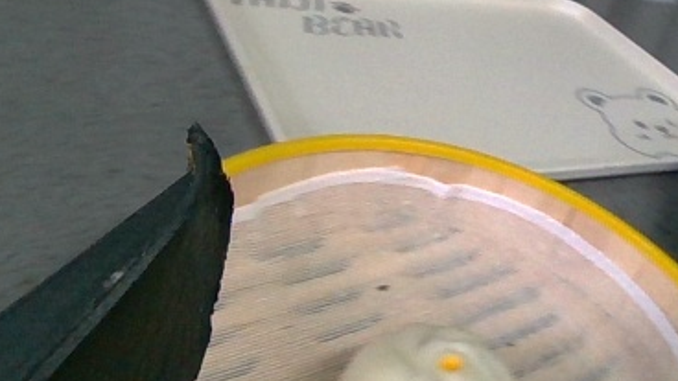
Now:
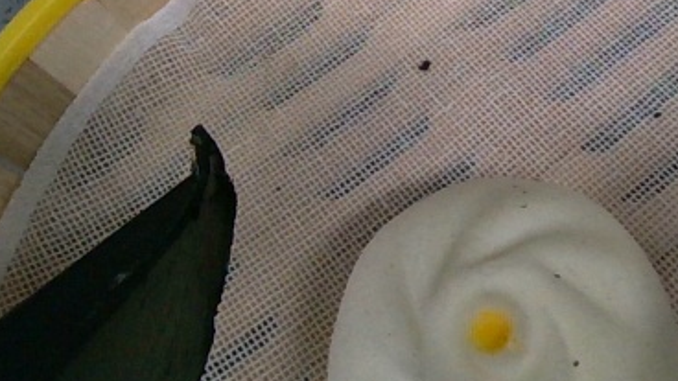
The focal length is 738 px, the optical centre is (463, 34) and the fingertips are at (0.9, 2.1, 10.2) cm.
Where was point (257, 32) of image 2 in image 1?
[285, 242]
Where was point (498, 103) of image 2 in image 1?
[423, 317]
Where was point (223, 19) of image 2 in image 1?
[271, 227]
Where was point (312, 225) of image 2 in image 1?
[308, 351]
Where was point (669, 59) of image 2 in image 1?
[519, 321]
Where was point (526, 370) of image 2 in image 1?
out of view
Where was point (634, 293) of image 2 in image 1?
out of view
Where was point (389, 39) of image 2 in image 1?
[363, 269]
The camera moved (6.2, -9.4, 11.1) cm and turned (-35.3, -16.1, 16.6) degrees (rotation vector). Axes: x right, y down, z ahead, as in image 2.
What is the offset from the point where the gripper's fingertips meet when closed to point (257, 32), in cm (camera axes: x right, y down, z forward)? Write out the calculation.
Match in image 1: (285, 242)
Lens distortion: small
Without the rotation = (285, 242) rotated by (35.3, 16.1, -16.6) degrees = (497, -213)
Parallax in y = -213 - 32 = -245 px
Pixels from centre = -213 - 34 = -247 px
Depth = (focal length * move down - pixels from centre * move ahead) / parallax = (738 * (-9.4) - (-247) * 11.1) / (-245) = (-6937.2 - (-2741.7)) / (-245) = -4195.5 / (-245) = 17.1 cm
Right of the camera = (x - centre x) * depth / focal length = (257 - 463) * 17.1 / 738 = -4.8 cm
Down from the camera = (y - centre y) * depth / focal length = (32 - 34) * 17.1 / 738 = 0.0 cm
From the fingertips = (right, down, depth) - fingertips = (-4.8, 0.0, 17.1) - (0.9, 2.1, 10.2) = (-5.7, -2.1, 6.9) cm
Is that point where the fingertips would close? no
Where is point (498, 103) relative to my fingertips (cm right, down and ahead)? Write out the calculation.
Match in image 1: (423, 317)
Lens distortion: small
Without the rotation = (423, 317) rotated by (35.3, 16.1, -16.6) degrees = (650, -182)
Parallax in y = -182 - 103 = -285 px
Pixels from centre = -182 - 34 = -216 px
Depth = (focal length * move down - pixels from centre * move ahead) / parallax = (738 * (-9.4) - (-216) * 11.1) / (-285) = (-6937.2 - (-2397.6)) / (-285) = -4539.6 / (-285) = 15.9 cm
Right of the camera = (x - centre x) * depth / focal length = (498 - 463) * 15.9 / 738 = 0.8 cm
Down from the camera = (y - centre y) * depth / focal length = (103 - 34) * 15.9 / 738 = 1.5 cm
From the fingertips = (right, down, depth) - fingertips = (0.8, 1.5, 15.9) - (0.9, 2.1, 10.2) = (-0.1, -0.6, 5.7) cm
Is that point where the fingertips would close? no
